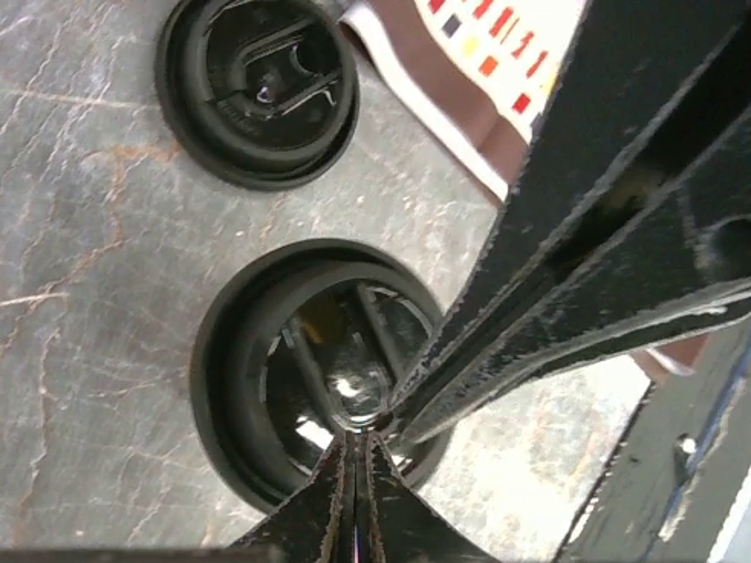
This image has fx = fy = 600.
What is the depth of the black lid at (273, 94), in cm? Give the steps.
True span ≈ 8.7 cm
Edges: (159, 94), (357, 94)
Apparent span = 357 - 159 = 198 px
Depth = focal length * true span / apparent span = 600 * 8.7 / 198 = 26.4 cm
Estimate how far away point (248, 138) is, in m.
0.248
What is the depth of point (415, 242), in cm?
30.4
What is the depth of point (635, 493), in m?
0.375
